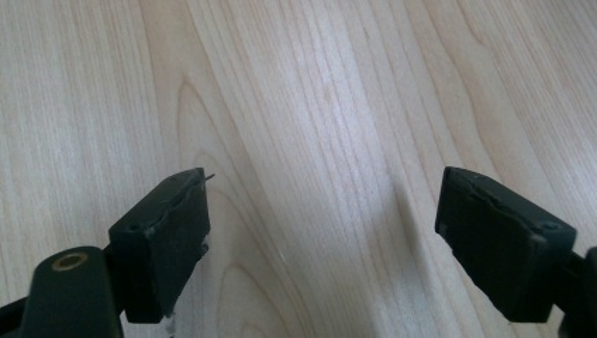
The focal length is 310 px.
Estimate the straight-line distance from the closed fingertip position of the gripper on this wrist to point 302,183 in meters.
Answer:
0.012

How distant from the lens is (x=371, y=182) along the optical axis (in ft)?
0.405

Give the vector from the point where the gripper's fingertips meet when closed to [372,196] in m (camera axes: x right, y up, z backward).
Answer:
(0.021, -0.005, -0.010)

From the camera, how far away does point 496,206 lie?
70mm

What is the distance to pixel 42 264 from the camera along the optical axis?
6.1cm

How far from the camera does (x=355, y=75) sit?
131mm

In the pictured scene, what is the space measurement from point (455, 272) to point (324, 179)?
0.062 meters

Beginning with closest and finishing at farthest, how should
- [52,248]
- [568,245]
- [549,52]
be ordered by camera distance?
[568,245], [52,248], [549,52]

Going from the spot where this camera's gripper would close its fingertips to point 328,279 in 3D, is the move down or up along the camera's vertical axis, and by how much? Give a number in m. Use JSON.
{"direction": "down", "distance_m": 0.035}

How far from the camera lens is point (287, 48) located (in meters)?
0.132

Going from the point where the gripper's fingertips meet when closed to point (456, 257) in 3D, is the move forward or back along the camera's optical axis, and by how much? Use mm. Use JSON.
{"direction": "back", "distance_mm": 27}

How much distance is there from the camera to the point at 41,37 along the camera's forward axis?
12.8 cm

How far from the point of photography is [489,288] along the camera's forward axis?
0.243 ft

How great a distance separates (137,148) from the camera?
0.398 ft

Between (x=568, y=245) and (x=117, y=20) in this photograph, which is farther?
(x=117, y=20)

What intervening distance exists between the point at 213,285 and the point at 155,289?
0.170 feet

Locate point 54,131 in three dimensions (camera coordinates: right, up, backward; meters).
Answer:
(-0.097, 0.015, -0.121)

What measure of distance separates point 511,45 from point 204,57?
137 millimetres

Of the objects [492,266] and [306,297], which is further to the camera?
[306,297]

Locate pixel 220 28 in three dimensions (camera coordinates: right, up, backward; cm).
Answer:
(-3.4, 6.1, -13.2)

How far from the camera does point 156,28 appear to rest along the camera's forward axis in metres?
0.131

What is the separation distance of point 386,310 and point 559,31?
0.147 m

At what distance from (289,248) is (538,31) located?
14.9 centimetres

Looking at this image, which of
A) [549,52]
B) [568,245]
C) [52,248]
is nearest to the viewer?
[568,245]

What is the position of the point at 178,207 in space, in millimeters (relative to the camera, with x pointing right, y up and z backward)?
(-28, -9, -72)

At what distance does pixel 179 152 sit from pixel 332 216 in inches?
2.59
